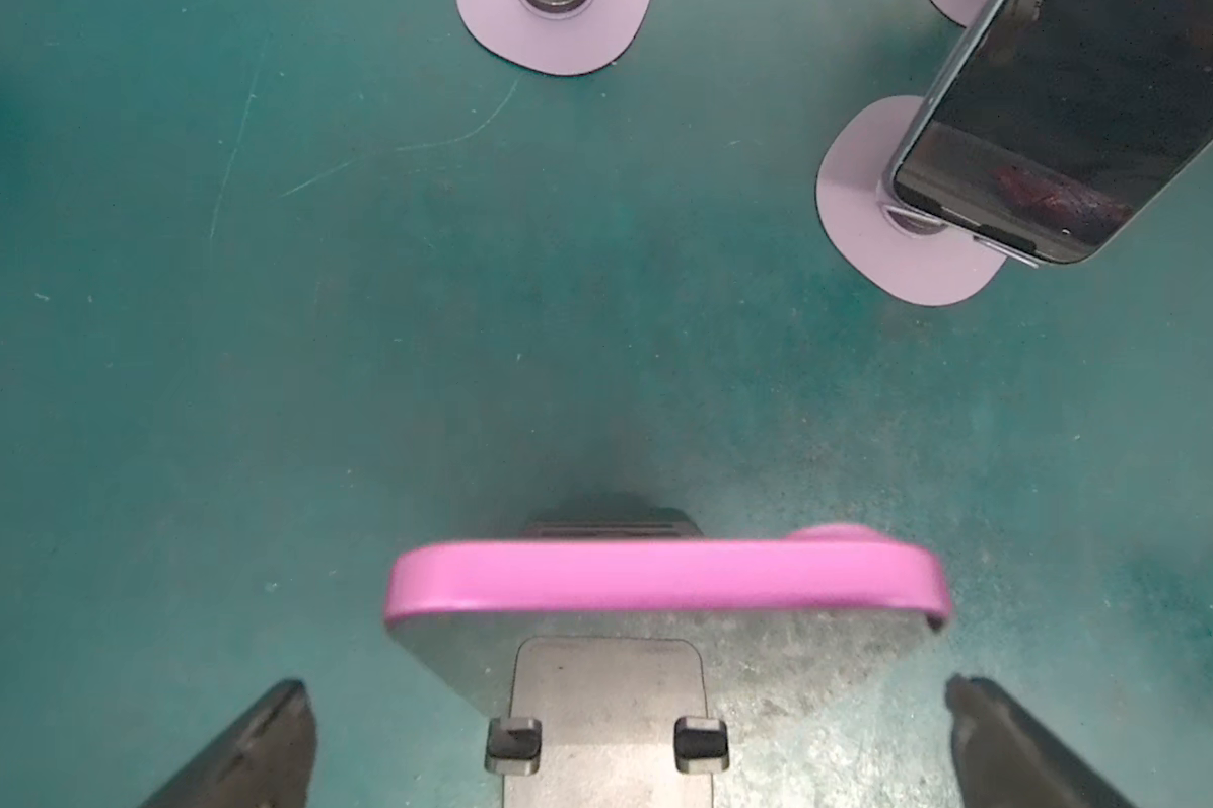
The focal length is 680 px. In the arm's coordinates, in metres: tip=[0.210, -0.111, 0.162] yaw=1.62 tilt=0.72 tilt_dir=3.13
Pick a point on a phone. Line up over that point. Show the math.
Phone: at (665, 584)
Where the gripper would land: (606, 603)
Error right in the image ≈ 0.003 m
Error up in the image ≈ 0.020 m
Image right, in the arm's axes = (cos(yaw), sin(yaw)) = (cos(1.62), sin(1.62)) = (-0.049, 0.999)
Image up, in the arm's axes = (-sin(yaw), cos(yaw)) = (-0.999, -0.049)
Move = error right * image right + error up * image up = 0.003 * (-0.049, 0.999) + 0.020 * (-0.999, -0.049) = (-0.020, 0.002) m
Target = tip + move = (0.210, -0.111) + (-0.020, 0.002) = (0.190, -0.109) m
Distance to move = sqrt((-0.020)^2 + 0.002^2) = 0.02010 m
Already lined up (within 0.02 m)? 0.02010 >= 0.02, so no
